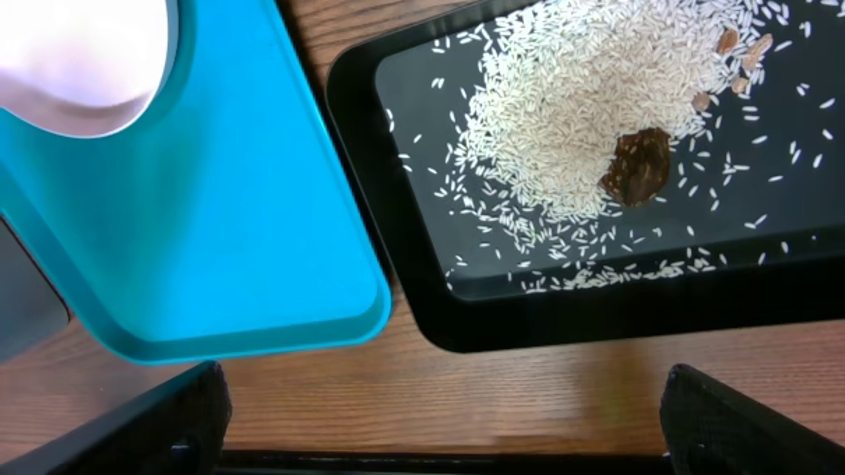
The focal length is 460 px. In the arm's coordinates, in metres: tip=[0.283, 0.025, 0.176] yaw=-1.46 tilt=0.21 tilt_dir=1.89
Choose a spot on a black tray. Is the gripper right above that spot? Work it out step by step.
Black tray: at (817, 284)
Where the gripper would land: (512, 141)
Offset right in the image ≈ 0.167 m
Offset up in the image ≈ -0.063 m
Image right, in the arm's axes = (cos(yaw), sin(yaw)) = (cos(-1.46), sin(-1.46)) = (0.111, -0.994)
Image up, in the arm's axes = (-sin(yaw), cos(yaw)) = (0.994, 0.111)
Move = offset right × image right + offset up × image up = 0.167 × (0.111, -0.994) + (-0.063) × (0.994, 0.111) = (-0.044, -0.173) m
Target = tip + move = (0.283, 0.025) + (-0.044, -0.173) = (0.239, -0.148) m
Length of the move = √((-0.044)² + (-0.173)²) = 0.179 m
Lined up (within 0.02 m)? 0.179 ≥ 0.02, so no
